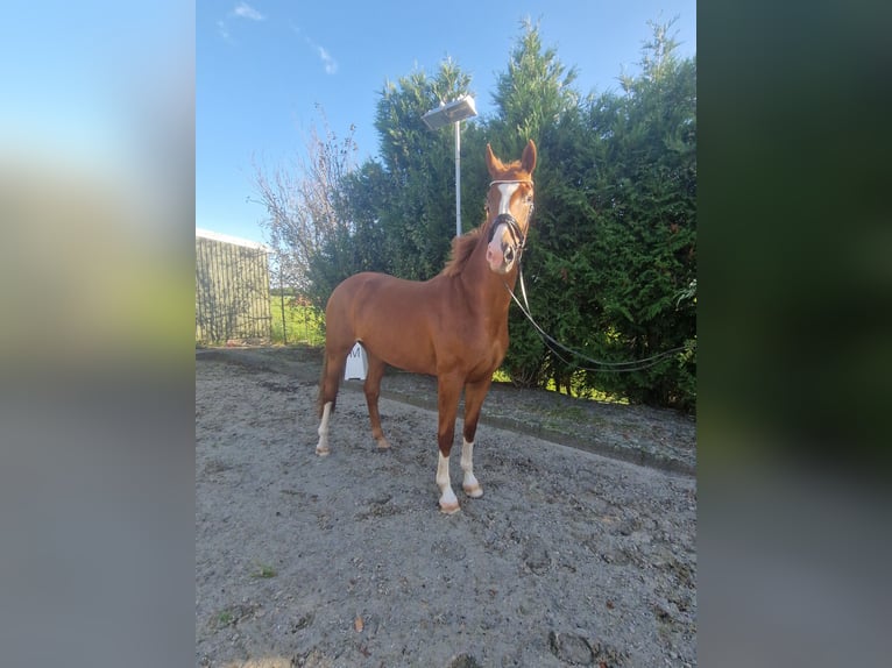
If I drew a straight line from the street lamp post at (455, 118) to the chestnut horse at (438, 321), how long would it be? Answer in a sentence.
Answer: The straight-line distance between the street lamp post at (455, 118) and the chestnut horse at (438, 321) is 240.9 cm.
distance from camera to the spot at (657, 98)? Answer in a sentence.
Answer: From the lens, the spot at (657, 98) is about 415.6 cm away.
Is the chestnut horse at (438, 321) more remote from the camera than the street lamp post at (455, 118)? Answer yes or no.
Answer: no
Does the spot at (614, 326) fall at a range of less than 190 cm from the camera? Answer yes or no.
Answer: no
